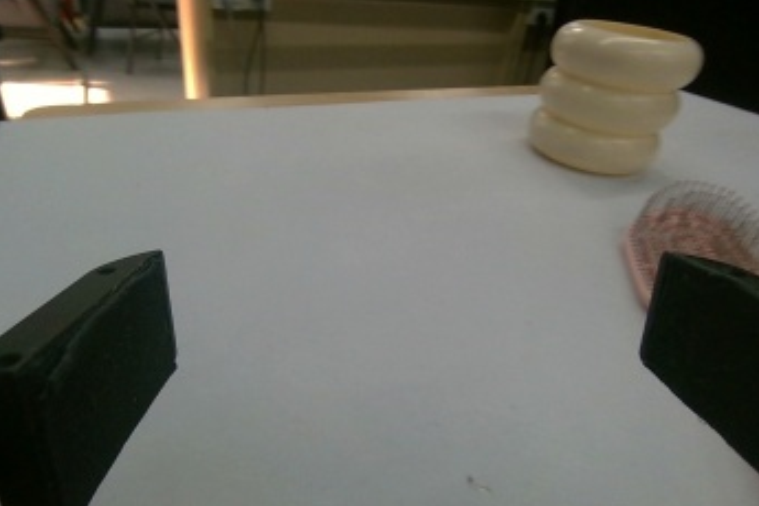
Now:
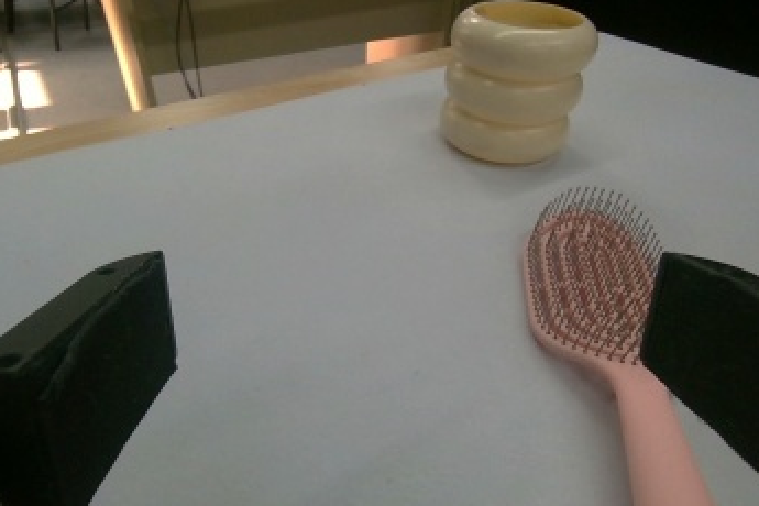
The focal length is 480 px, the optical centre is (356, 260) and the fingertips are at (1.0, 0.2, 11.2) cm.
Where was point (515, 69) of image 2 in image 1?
[617, 74]
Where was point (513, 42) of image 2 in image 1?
[618, 49]
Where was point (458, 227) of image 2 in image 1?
[555, 216]
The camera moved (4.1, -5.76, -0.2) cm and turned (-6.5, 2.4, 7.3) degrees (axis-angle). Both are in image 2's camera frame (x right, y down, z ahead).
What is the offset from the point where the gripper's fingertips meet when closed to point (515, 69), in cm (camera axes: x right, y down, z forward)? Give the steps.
Same point in image 1: (617, 74)
Lens distortion: small
Without the rotation = (617, 74) rotated by (6.5, -2.4, -7.3) degrees = (575, -19)
Parallax in y = -19 − 69 = -88 px
Pixels from centre = -19 − 260 = -279 px
Depth = (focal length × move down − pixels from centre × move ahead) / parallax = (480 × (-5.76) − (-279) × (-0.2)) / (-88) = (-2764.8 − 55.8) / (-88) = -2820.6 / (-88) = 32.1 cm
Right of the camera = (x − centre x) × depth / focal length = (515 − 356) × 32.1 / 480 = 10.6 cm
Down from the camera = (y − centre y) × depth / focal length = (69 − 260) × 32.1 / 480 = -12.8 cm
From the fingertips = (right, down, depth) − fingertips = (10.6, -12.8, 32.1) − (1.0, 0.2, 11.2) = (9.6, -13.0, 20.9) cm
Between the fingers? no
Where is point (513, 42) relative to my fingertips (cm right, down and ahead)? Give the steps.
Same point in image 1: (618, 49)
Lens distortion: small
Without the rotation = (618, 49) rotated by (6.5, -2.4, -7.3) degrees = (575, -47)
Parallax in y = -47 − 42 = -89 px
Pixels from centre = -47 − 260 = -307 px
Depth = (focal length × move down − pixels from centre × move ahead) / parallax = (480 × (-5.76) − (-307) × (-0.2)) / (-89) = (-2764.8 − 61.4) / (-89) = -2826.2 / (-89) = 31.8 cm
Right of the camera ≈ 10.5 cm
Down from the camera ≈ -14.5 cm
From the fingertips = (right, down, depth) − fingertips = (10.5, -14.5, 31.8) − (1.0, 0.2, 11.2) = (9.5, -14.7, 20.6) cm
Between the fingers? no
